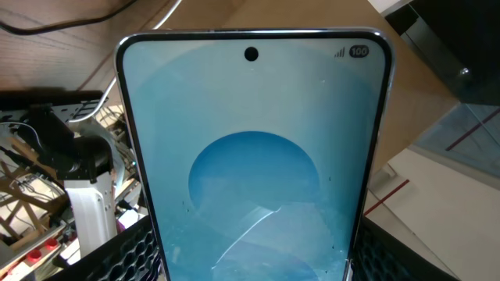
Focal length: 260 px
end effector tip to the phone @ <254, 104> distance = 2.0 in
